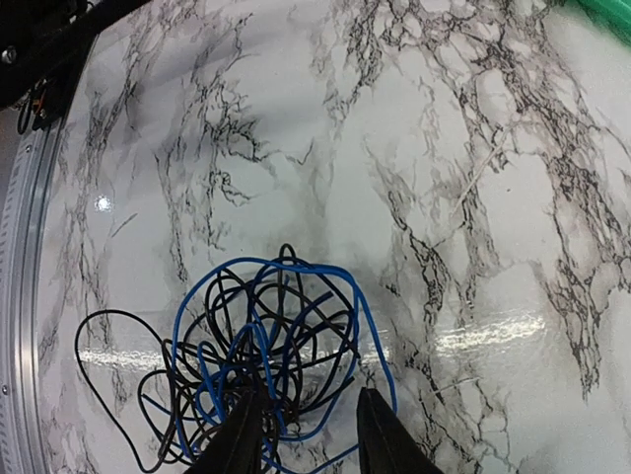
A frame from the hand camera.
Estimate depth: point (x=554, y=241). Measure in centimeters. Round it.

About 13 centimeters.

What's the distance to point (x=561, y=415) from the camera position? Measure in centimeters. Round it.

About 11 centimeters.

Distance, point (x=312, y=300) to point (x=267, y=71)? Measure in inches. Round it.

About 6 inches.

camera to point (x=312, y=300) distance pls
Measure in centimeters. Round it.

About 16 centimeters.

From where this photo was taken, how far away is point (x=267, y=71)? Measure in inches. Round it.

About 8 inches.

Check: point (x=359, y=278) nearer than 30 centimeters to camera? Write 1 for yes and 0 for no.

1

